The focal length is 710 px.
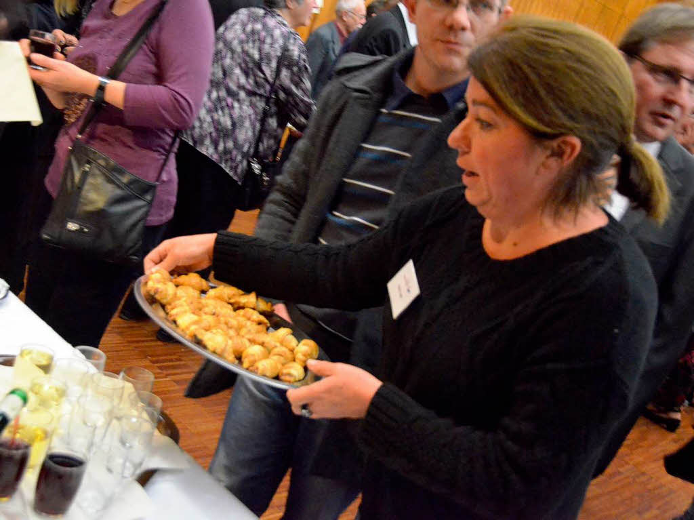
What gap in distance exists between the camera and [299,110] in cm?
313

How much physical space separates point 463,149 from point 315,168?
0.73m

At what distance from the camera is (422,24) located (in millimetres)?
1591

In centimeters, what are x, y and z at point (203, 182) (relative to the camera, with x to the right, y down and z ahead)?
(-65, -35, 320)

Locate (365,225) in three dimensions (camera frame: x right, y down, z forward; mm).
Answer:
(44, -81, 1671)

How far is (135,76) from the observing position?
204 centimetres

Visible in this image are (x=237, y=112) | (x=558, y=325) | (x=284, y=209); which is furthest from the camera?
(x=237, y=112)

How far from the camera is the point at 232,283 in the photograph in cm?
156

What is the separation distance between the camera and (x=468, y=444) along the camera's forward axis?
105 cm

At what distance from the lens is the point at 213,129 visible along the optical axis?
3066 millimetres

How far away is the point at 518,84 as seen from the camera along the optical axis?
1.00m

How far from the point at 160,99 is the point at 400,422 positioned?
130 cm

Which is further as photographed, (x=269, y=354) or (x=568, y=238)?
(x=269, y=354)

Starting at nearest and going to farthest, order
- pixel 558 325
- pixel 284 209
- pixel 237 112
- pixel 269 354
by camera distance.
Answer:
pixel 558 325 → pixel 269 354 → pixel 284 209 → pixel 237 112

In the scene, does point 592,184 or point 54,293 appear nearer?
point 592,184

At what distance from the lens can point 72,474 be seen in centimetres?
100

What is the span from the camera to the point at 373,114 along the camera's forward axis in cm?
171

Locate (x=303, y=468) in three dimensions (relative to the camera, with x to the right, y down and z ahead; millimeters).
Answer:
(-104, 497, 1699)

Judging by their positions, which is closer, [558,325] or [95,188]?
[558,325]

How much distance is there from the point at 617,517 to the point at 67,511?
3.17 meters

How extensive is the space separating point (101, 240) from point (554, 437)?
1.50m

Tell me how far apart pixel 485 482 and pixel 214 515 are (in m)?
0.46

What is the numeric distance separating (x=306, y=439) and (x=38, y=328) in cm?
66
